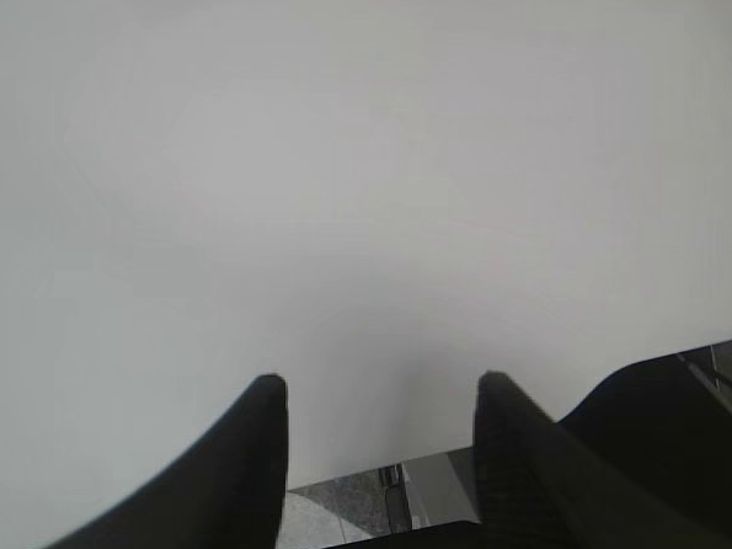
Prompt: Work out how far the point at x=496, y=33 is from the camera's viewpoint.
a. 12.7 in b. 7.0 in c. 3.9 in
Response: a

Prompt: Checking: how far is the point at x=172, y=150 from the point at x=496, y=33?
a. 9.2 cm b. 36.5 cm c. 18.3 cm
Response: c

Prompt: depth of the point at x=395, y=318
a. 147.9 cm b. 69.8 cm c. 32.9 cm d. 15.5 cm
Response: c

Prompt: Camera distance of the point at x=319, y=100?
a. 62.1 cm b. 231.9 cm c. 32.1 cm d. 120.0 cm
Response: c

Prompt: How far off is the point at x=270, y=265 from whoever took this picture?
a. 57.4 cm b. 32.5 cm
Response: b

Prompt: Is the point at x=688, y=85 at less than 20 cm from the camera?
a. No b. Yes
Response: a

